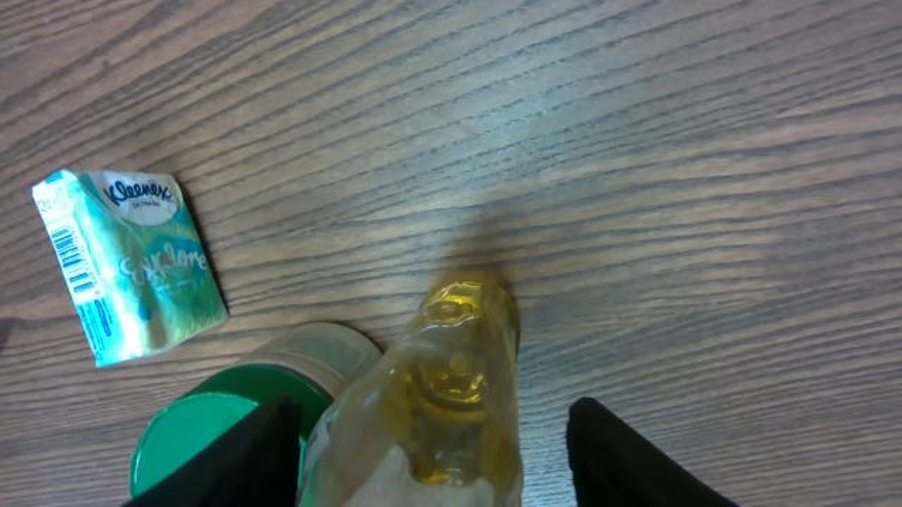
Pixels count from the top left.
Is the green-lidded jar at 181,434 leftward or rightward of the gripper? left
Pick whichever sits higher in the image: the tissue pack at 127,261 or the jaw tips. the tissue pack at 127,261
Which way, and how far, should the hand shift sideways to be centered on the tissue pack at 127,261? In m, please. 0.124 m to the left
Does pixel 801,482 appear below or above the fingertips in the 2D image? below
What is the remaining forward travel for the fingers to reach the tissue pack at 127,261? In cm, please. around 8.6 cm
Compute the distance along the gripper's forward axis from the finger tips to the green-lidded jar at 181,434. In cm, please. around 2.8 cm
